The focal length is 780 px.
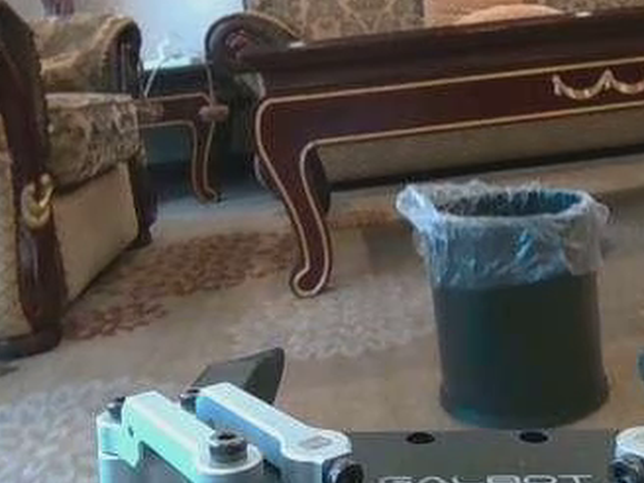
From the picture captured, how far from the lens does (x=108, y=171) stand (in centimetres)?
201.8

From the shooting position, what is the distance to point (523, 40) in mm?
1498

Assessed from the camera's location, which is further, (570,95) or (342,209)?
(342,209)

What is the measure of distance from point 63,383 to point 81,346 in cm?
19.0

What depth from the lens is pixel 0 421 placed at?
48.65 inches

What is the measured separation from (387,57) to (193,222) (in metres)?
1.250

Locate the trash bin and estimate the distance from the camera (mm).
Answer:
(511, 297), 922 mm

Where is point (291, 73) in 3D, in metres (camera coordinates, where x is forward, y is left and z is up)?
(1.518, 0.058, 0.330)

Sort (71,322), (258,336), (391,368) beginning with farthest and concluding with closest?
(71,322)
(258,336)
(391,368)

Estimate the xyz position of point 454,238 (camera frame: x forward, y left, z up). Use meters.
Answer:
(0.921, -0.160, 0.004)

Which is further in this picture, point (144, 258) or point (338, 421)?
point (144, 258)

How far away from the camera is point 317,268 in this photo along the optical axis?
1.619m

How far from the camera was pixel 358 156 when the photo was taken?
2.693m

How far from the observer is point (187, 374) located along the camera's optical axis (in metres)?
1.307

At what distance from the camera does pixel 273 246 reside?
212.3 centimetres

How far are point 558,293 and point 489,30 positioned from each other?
0.715 meters

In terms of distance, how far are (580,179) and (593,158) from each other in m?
0.430

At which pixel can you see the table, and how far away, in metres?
(633,69), 1.524 metres

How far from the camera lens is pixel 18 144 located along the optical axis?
146.6 centimetres
